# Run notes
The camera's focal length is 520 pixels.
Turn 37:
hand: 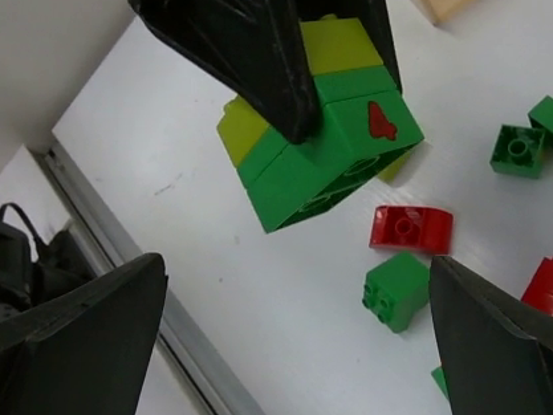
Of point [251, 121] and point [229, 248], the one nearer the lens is point [251, 121].
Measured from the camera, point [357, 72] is 162 millimeters away.
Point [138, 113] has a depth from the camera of 653 millimeters.
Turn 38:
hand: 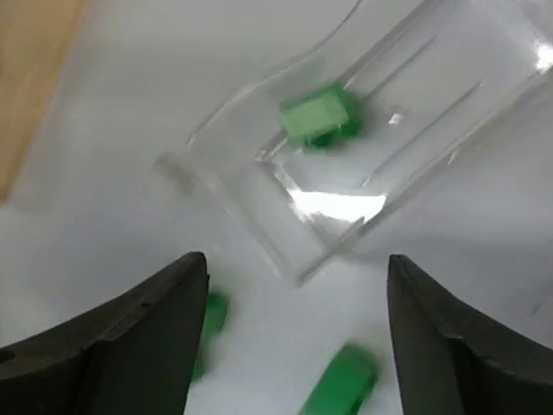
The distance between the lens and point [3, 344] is 353 millimeters.
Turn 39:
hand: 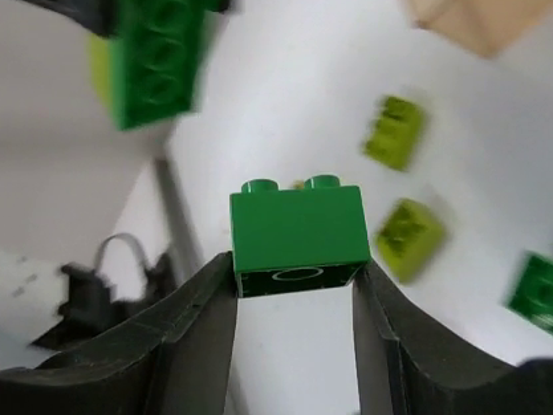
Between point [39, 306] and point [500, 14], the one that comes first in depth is point [500, 14].
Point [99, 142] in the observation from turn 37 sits 681 millimeters from the camera.
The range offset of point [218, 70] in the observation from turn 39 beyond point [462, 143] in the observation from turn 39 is 352 millimeters.
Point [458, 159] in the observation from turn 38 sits 250 millimeters from the camera.
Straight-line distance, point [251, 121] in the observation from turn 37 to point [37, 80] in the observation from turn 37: 638 millimeters.
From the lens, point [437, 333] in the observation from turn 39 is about 87 millimeters away.
